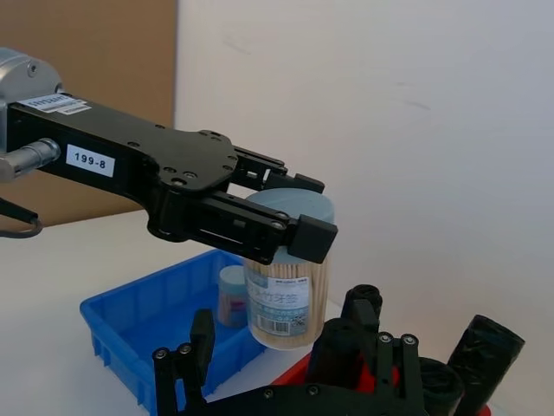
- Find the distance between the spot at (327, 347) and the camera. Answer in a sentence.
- The depth of the spot at (327, 347) is 0.286 m.
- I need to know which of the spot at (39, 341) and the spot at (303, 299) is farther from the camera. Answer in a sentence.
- Looking at the spot at (39, 341) and the spot at (303, 299), the one further back is the spot at (39, 341).
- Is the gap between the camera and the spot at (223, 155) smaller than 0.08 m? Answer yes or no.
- No.
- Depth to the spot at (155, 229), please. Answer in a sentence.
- The camera depth at the spot at (155, 229) is 0.136 m.
